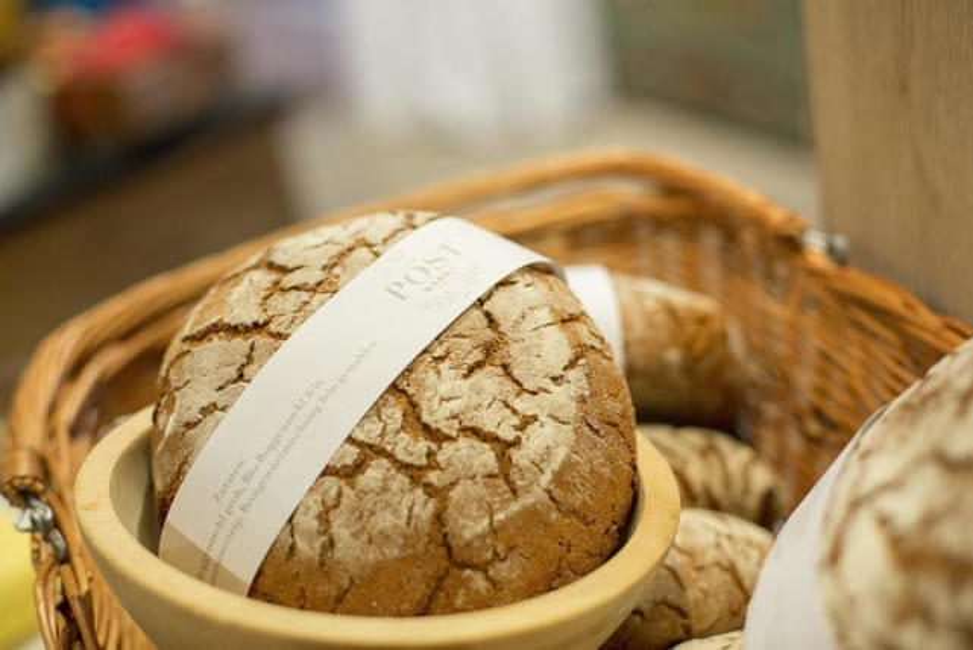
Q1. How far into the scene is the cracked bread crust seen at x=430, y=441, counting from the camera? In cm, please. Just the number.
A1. 70.9

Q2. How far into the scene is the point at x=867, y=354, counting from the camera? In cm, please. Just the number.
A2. 93.7

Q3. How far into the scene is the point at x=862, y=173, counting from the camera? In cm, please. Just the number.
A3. 94.2

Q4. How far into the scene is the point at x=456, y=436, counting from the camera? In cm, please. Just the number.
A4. 71.1

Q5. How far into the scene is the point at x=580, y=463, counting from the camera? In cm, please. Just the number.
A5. 71.6

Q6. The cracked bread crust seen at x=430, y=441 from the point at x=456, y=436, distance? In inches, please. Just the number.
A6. 0.5

